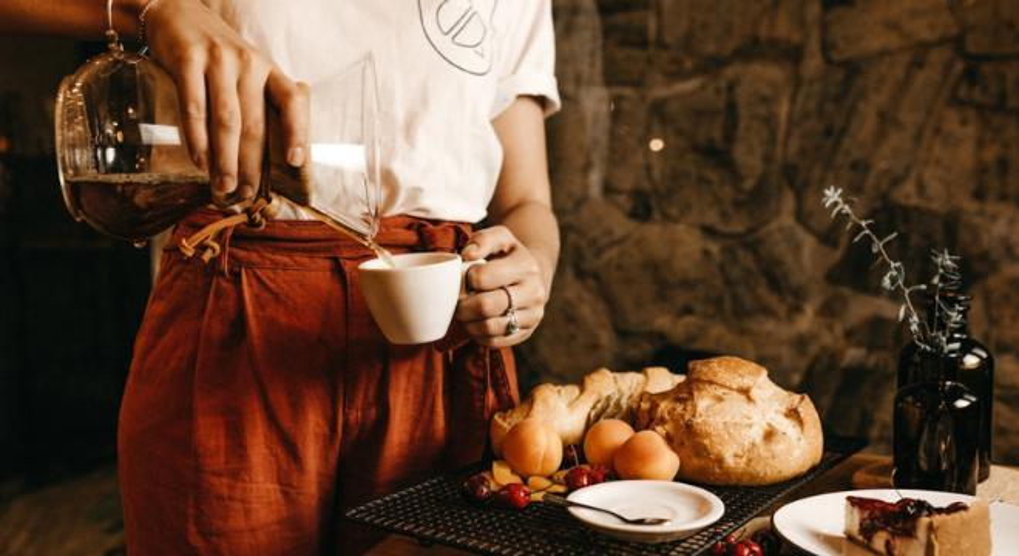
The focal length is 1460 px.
Please determine whether the glass coffee carafe is closer to the camera than the round rustic bread near x=734, y=425.
Yes.
Give me the range from the camera to the bread loaf near x=582, y=403. (Unit: metres)
1.29
Depth order question: does point x=176, y=76 come after the dark glass bottle near x=961, y=371 going away from the camera?
No.
Guess how far point x=931, y=70 is from the lens. (Unit: metres)
1.99
Depth estimate for point x=433, y=295, please. (Unit: metres)
1.06
